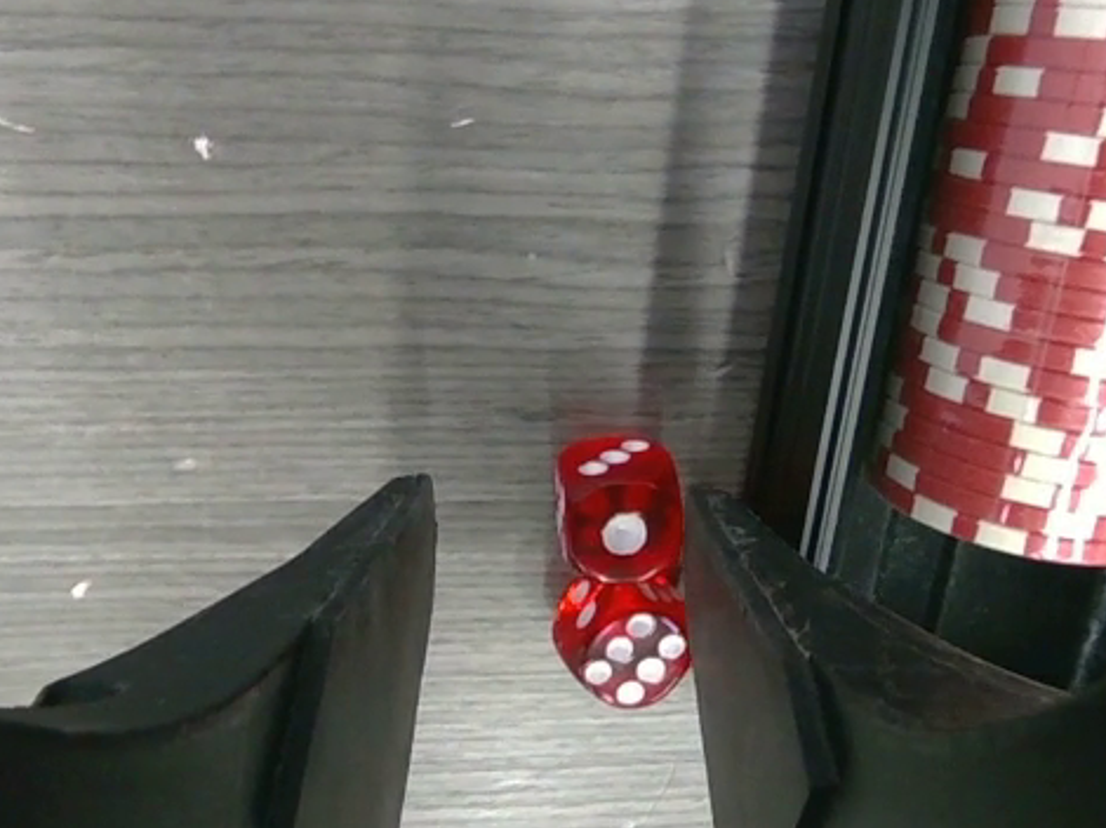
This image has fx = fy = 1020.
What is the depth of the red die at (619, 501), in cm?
15.6
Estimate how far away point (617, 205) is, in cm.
15.3
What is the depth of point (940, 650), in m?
0.084
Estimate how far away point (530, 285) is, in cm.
15.5
